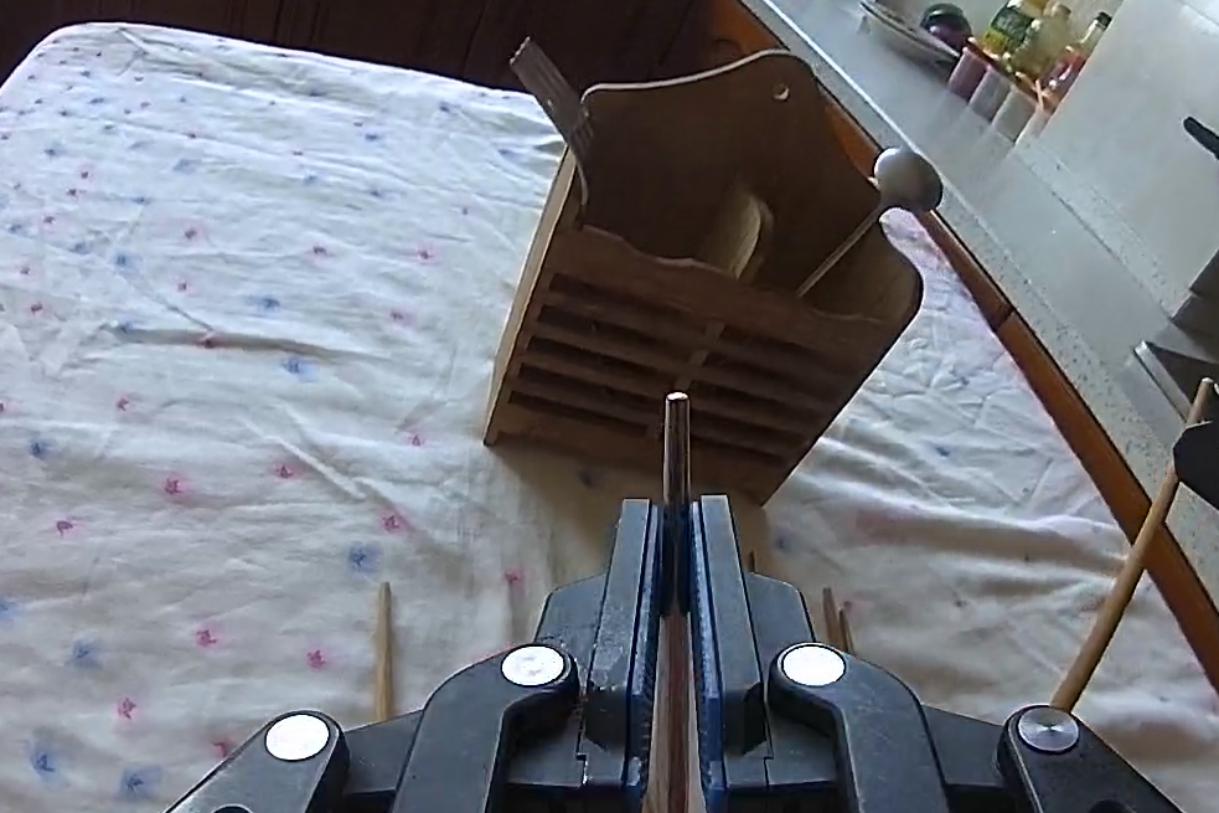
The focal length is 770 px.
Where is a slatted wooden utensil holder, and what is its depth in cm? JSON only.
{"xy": [718, 184], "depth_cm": 31.7}
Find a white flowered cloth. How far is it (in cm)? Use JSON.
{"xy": [113, 453], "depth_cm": 23.2}
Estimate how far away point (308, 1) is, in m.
1.118
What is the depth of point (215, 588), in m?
0.218
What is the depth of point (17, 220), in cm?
28.0
